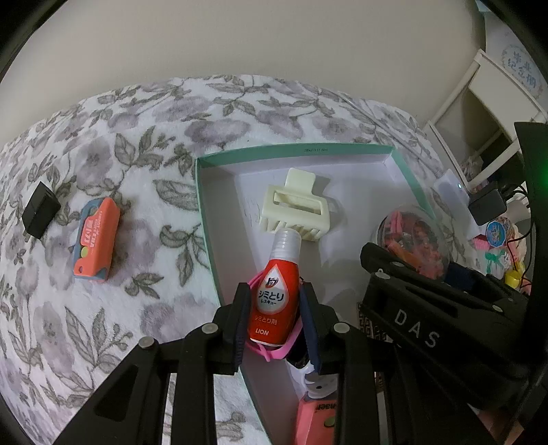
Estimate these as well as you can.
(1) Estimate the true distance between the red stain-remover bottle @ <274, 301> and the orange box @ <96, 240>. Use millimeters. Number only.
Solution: 150
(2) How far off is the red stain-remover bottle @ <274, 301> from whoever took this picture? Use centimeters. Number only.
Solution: 12
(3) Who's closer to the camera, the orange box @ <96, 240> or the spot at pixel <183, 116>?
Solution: orange box @ <96, 240>
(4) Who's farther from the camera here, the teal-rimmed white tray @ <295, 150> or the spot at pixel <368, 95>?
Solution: spot at pixel <368, 95>
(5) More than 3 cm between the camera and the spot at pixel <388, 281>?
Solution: Yes
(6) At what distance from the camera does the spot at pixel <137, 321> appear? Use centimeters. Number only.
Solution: 13
